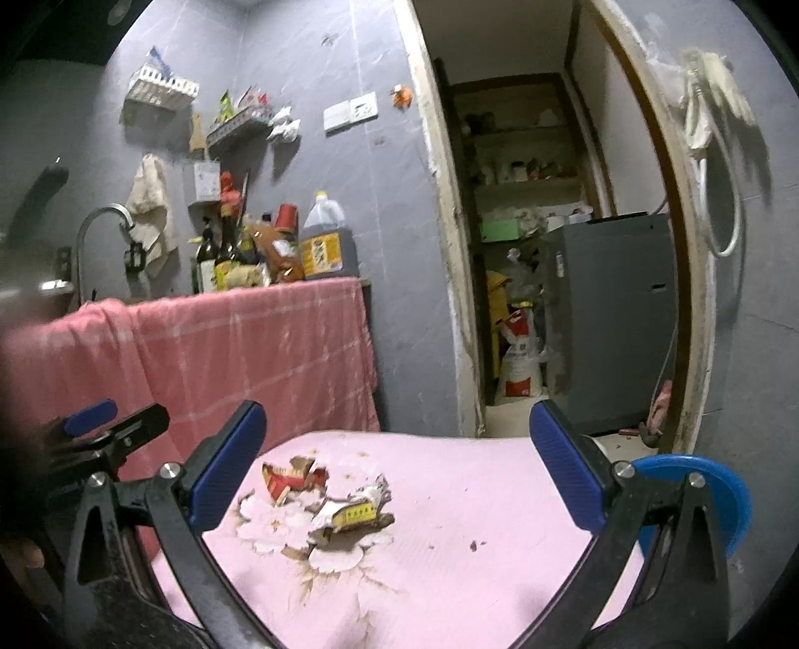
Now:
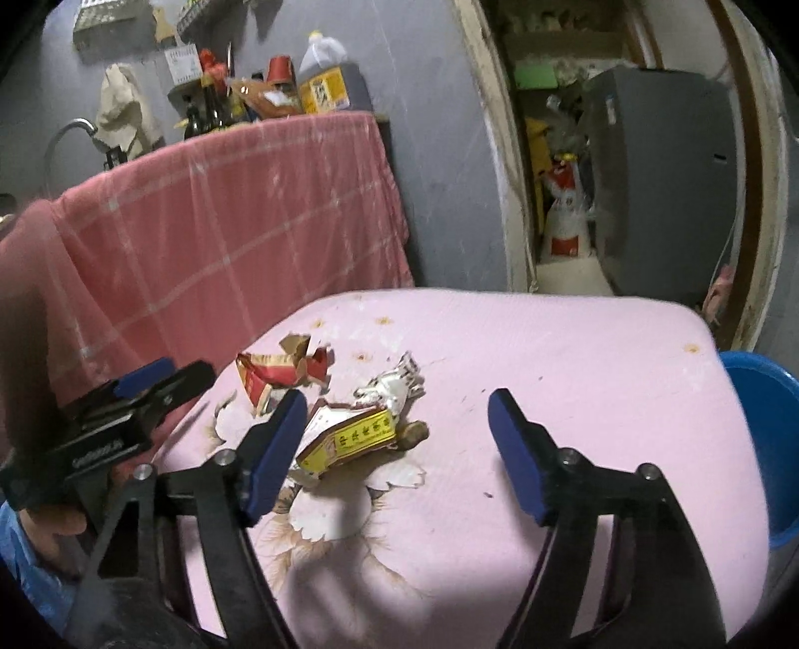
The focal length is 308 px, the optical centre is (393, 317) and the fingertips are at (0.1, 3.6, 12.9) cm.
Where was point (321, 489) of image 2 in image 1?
[329, 546]
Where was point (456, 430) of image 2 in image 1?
[412, 517]
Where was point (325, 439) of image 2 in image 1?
[331, 519]
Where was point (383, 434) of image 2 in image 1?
[368, 515]
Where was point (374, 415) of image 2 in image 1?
[366, 504]
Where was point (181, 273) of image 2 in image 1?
[216, 395]
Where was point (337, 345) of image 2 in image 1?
[330, 467]
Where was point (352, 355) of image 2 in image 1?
[342, 475]
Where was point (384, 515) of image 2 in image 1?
[371, 557]
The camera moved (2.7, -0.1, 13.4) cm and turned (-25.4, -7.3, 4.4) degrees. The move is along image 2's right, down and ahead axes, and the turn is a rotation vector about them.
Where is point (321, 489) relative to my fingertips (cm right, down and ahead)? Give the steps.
In image 1: (329, 546)
Lens distortion: too large to triangulate
Estimated depth ≈ 14.8 cm
Right of the camera ≈ -4.0 cm
Down from the camera ≈ 9.6 cm
From the fingertips = (right, down, depth) - fingertips = (-4.0, 9.6, 14.8) - (0.1, 3.6, 12.9) = (-4.1, 6.0, 1.9) cm
If I closed now, would that point be between the fingertips? no
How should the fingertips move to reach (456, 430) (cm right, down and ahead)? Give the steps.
In image 1: (412, 517)
Lens distortion: too large to triangulate
Estimated depth ≈ 17.1 cm
Right of the camera ≈ 3.7 cm
Down from the camera ≈ 6.7 cm
From the fingertips = (right, down, depth) - fingertips = (3.7, 6.7, 17.1) - (0.1, 3.6, 12.9) = (3.6, 3.1, 4.2) cm
If I closed now, would that point be between the fingertips? no
